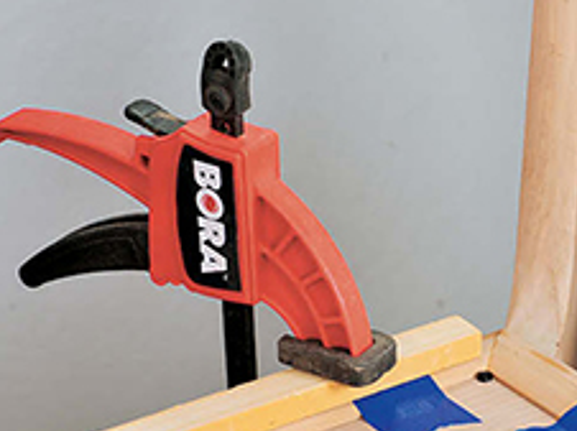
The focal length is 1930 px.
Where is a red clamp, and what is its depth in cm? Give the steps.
Position in the image: (208, 215)
Edges: (14, 113), (391, 343)
Size in pixels = sqrt((391 - 14)**2 + (343 - 113)**2) = 442 px
Physical size ~ 19.8 cm
Depth = focal length * physical size / size in pixels = 1930 * 19.8 / 442 = 86.5 cm
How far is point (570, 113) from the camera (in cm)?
93.2
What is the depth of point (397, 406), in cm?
89.3
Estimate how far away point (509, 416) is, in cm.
88.6
